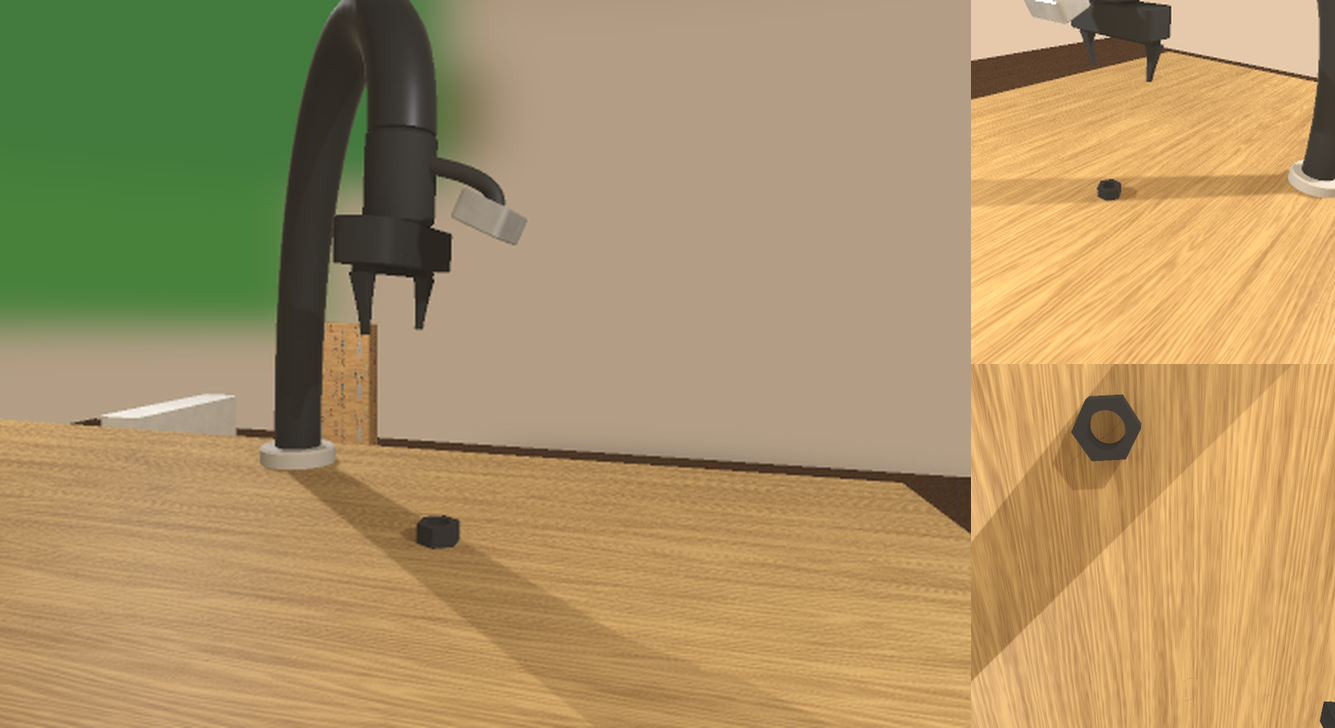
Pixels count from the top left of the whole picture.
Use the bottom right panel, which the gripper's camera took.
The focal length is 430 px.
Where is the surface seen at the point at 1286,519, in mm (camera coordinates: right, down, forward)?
(82, -16, 269)

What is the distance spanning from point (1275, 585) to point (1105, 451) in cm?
14.3

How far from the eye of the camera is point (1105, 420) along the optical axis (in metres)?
0.24

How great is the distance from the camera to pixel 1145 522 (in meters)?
0.27

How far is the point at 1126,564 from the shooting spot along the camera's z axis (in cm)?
28.0

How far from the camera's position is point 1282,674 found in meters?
0.32

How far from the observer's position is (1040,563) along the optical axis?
0.28 metres

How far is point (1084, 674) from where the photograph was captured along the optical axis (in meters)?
0.32

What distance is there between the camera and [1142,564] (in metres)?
0.28

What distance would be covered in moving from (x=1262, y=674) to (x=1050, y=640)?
15.5 centimetres

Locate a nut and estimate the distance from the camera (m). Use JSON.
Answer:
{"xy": [1097, 446], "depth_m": 0.233}

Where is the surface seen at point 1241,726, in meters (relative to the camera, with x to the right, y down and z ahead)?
(0.070, 0.142, 0.341)

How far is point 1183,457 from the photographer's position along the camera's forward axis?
0.824 feet

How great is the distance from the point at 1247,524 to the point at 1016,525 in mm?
143
